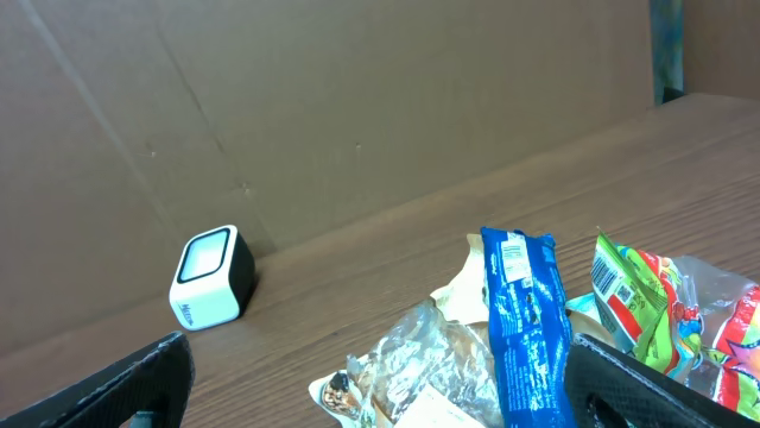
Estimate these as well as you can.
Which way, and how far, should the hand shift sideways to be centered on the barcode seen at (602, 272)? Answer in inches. Maybe 6.2 inches to the right.
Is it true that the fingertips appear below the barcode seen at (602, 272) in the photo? Yes.
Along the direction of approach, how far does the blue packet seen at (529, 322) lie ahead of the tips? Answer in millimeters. 122 millimeters in the pointing direction.
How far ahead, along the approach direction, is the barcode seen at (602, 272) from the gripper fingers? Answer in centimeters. 15.5 centimeters along the approach axis.
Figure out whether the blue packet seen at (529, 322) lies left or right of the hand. Right, as far as I can tell.
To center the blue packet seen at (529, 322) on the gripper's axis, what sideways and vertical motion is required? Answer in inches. The gripper should go 3.8 inches to the right and 3.7 inches down.
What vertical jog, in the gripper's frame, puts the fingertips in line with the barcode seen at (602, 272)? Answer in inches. The TCP, moving up or down in the gripper frame to center on the barcode seen at (602, 272), needs to go 3.1 inches down.
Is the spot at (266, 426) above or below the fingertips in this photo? In the photo, the spot at (266, 426) is below the fingertips.
